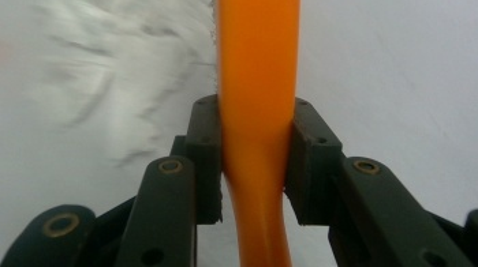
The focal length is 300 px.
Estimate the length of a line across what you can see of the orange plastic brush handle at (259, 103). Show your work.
Actual size ≈ 2.1 cm
Opposite edges: (220, 103), (292, 103)
Apparent size = 292 - 220 = 72 px
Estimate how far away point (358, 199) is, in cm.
6.2
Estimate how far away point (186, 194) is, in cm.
6.2
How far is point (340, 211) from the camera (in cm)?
7.3
